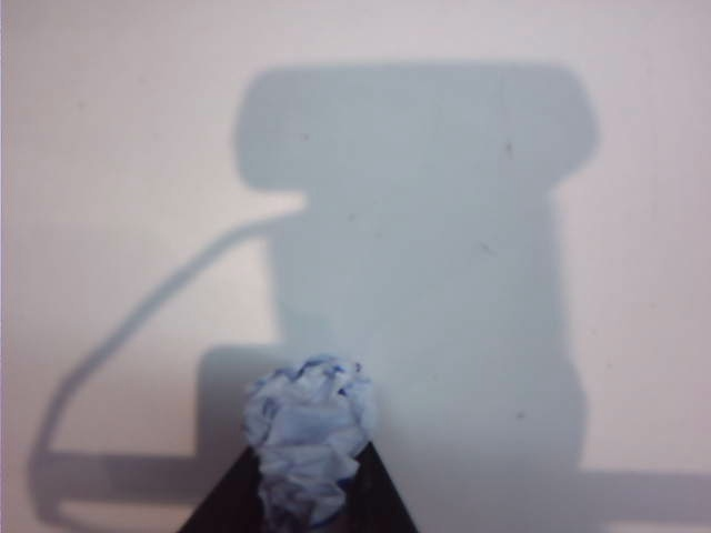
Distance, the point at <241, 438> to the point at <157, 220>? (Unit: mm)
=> Looks like 58 mm.
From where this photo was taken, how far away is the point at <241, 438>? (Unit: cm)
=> The camera is 12.9 cm from the point at <241, 438>.
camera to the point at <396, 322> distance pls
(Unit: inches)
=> About 4.9 in.
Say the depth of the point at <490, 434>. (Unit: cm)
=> Maybe 12.6 cm.
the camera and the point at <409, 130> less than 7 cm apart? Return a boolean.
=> false
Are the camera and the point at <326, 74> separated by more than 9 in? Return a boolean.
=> false
